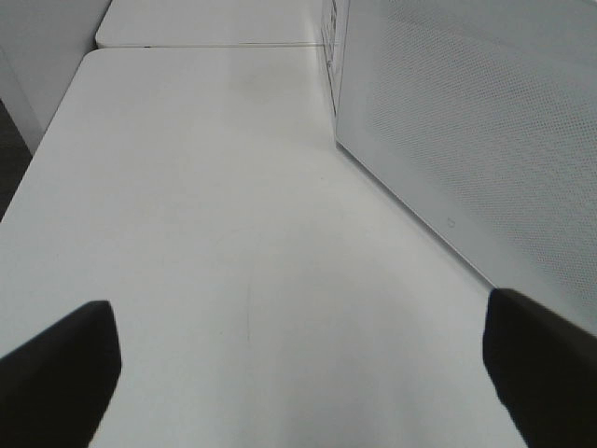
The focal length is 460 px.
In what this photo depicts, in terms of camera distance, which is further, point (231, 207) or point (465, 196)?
point (231, 207)

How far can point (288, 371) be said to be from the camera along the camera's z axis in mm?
353

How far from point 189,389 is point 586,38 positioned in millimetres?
341

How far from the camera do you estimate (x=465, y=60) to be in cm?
33.0

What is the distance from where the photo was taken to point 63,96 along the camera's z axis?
612 mm

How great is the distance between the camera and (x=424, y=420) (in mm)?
330

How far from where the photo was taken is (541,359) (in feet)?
0.316

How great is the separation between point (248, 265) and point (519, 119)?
249 millimetres

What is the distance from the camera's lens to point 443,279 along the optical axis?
0.411 metres

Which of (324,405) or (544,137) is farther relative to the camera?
(324,405)

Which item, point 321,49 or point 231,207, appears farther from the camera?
point 321,49

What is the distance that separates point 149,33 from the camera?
0.715 m

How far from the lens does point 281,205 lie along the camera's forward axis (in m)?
0.471

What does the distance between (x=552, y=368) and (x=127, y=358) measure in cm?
33.5

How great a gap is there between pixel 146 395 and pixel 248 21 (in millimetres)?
589

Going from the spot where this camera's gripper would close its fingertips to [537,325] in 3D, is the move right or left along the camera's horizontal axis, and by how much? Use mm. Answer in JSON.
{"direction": "right", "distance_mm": 51}

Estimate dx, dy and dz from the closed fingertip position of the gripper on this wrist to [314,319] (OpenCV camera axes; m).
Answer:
(0.015, 0.065, 0.262)

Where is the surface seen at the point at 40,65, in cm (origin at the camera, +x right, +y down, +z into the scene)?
(-30.6, -16.5, 55.6)

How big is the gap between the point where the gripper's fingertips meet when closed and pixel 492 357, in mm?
50

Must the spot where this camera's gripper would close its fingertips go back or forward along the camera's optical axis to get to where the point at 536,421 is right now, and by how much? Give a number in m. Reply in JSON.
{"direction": "back", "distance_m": 0.022}

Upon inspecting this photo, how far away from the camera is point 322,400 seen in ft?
1.110

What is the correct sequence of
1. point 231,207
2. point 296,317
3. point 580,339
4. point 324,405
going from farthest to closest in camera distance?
point 231,207
point 296,317
point 324,405
point 580,339

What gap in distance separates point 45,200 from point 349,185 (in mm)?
315

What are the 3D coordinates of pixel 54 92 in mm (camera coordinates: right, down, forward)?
(-306, -140, 587)

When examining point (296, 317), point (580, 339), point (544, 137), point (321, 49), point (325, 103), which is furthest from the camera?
point (321, 49)

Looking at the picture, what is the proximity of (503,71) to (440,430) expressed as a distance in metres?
0.249

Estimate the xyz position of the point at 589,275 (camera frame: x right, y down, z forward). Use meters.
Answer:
(0.193, 0.048, 0.308)
